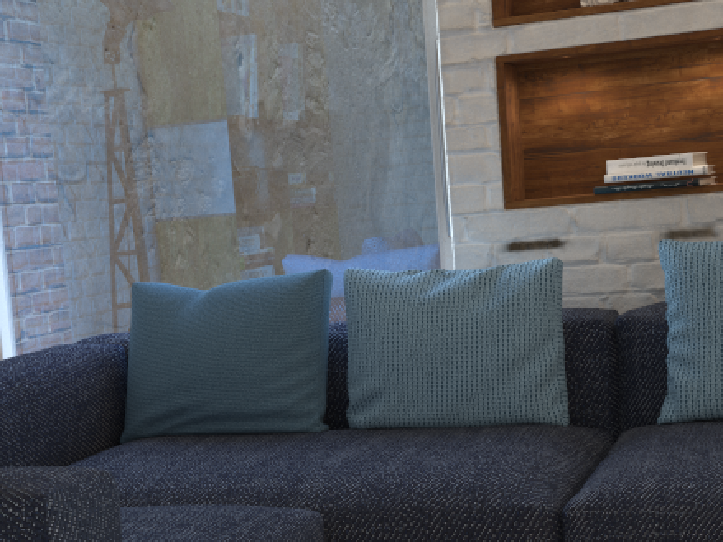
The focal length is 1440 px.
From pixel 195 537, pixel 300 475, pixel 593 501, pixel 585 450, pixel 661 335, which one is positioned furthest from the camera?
pixel 661 335

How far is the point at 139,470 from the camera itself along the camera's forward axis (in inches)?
119

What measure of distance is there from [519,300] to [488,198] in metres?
0.47

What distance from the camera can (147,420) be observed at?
3460 millimetres

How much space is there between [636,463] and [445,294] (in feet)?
2.43

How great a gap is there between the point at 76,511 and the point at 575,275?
2035mm

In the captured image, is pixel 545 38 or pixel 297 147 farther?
pixel 297 147

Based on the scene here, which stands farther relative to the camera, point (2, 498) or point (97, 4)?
point (97, 4)

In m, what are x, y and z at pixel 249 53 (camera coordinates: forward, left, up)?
(4.09, 0.32, 0.60)

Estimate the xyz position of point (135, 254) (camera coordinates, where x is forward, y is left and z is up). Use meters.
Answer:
(4.25, 0.67, 0.05)

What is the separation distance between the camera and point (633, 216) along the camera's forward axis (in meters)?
3.54

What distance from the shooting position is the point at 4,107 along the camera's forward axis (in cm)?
434

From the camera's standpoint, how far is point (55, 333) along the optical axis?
4349 mm

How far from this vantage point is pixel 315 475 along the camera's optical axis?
2.82m

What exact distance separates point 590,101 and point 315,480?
1.41 metres

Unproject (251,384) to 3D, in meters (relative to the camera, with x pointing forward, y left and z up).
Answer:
(3.38, 0.26, -0.27)

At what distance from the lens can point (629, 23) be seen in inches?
138

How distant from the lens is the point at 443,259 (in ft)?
12.8

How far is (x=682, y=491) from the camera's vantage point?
2537 millimetres

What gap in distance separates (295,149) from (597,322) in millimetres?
1140

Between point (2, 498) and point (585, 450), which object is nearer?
point (2, 498)

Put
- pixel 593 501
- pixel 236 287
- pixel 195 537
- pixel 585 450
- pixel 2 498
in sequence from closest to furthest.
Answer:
1. pixel 2 498
2. pixel 195 537
3. pixel 593 501
4. pixel 585 450
5. pixel 236 287

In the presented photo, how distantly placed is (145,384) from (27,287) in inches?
41.0
